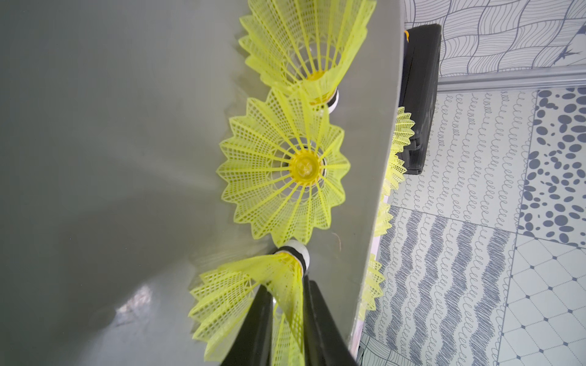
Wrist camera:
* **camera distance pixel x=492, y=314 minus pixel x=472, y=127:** -7.8 centimetres.
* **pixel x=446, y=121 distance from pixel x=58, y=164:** 72.8 centimetres.
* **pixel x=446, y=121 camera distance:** 56.7 centimetres.
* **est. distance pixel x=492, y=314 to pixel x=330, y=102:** 62.2 centimetres.
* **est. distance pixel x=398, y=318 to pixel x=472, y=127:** 51.0 centimetres.
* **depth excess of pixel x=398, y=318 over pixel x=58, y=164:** 49.1 centimetres.
